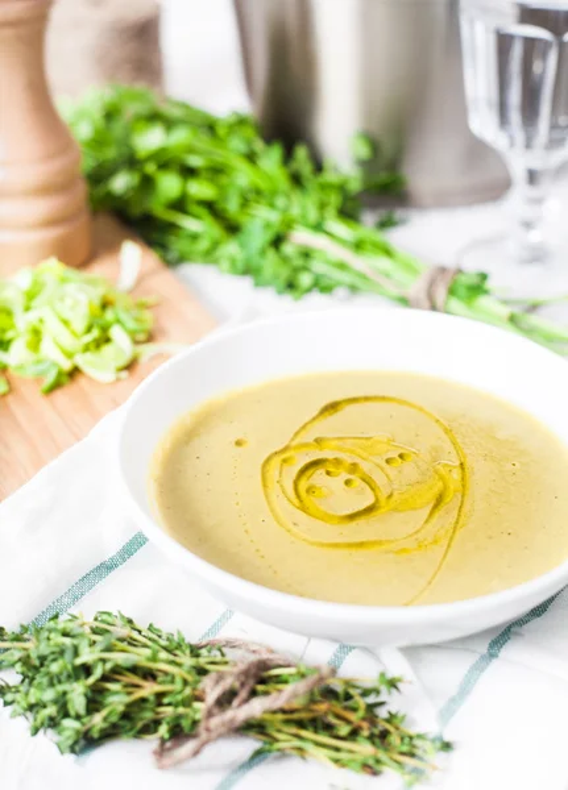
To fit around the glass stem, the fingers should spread 1.7 cm.
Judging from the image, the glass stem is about 5.7 cm long.
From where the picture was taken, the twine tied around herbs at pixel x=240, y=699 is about 61.6 cm away.
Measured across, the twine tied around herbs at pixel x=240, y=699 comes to 3.5 cm.
